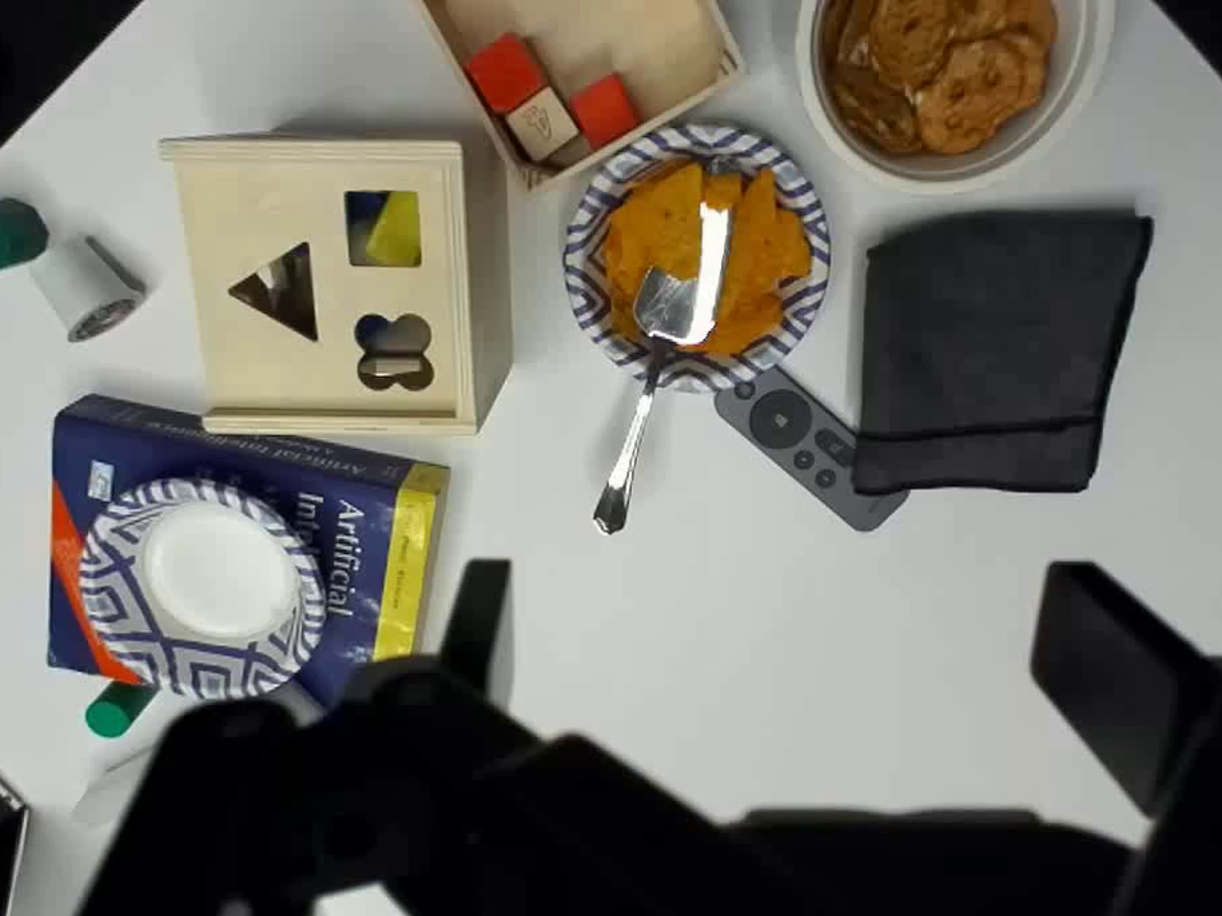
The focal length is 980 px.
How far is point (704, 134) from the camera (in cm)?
52.9
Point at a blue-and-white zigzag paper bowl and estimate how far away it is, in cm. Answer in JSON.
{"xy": [196, 665], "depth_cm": 65.1}
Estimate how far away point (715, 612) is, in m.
0.675
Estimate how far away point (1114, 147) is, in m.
0.551
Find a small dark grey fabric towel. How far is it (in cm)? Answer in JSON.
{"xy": [998, 289], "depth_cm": 56.5}
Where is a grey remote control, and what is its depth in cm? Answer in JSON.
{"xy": [772, 411], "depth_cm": 61.0}
